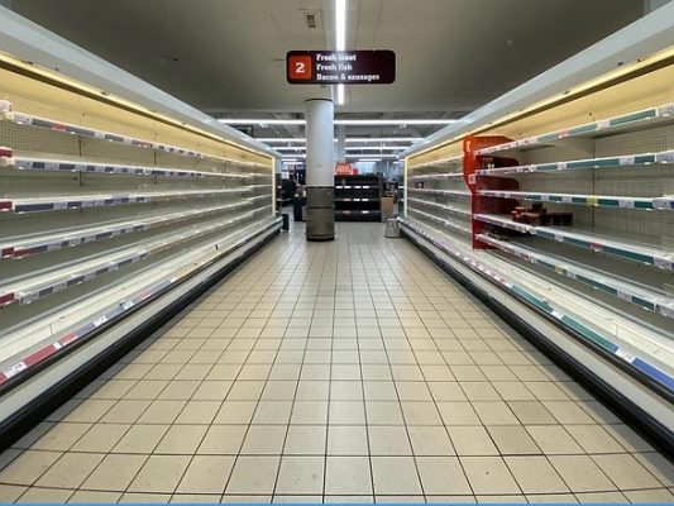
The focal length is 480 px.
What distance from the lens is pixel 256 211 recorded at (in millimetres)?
11327

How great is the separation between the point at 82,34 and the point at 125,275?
5.82 metres

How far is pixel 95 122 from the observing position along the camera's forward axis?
4.27 m

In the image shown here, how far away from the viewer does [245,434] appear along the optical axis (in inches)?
104

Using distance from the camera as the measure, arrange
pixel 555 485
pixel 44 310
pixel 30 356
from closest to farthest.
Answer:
pixel 555 485
pixel 30 356
pixel 44 310

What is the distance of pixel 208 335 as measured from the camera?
14.4 ft

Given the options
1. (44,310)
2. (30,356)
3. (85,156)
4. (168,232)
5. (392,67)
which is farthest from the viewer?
(392,67)

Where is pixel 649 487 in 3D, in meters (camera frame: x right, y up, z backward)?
(1.42, -1.06, -2.15)

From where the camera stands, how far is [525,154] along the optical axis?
5.67 meters

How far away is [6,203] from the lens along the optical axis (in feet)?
8.34

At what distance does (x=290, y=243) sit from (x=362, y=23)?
212 inches

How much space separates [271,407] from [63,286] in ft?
5.16

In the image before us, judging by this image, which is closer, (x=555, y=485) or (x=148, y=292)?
(x=555, y=485)

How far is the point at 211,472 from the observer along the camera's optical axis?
7.57 feet

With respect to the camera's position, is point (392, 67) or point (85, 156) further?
point (392, 67)

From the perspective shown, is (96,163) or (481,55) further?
(481,55)

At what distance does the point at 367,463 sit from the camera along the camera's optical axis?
93.4 inches

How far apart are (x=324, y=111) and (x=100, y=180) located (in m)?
8.17

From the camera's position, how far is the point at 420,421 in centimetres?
278

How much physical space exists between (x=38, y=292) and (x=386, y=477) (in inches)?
88.8

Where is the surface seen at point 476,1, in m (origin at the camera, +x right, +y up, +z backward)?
(1.93, 3.48, -6.62)

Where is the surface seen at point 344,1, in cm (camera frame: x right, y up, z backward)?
(10, 324, -620)

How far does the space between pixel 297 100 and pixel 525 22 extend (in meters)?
7.03
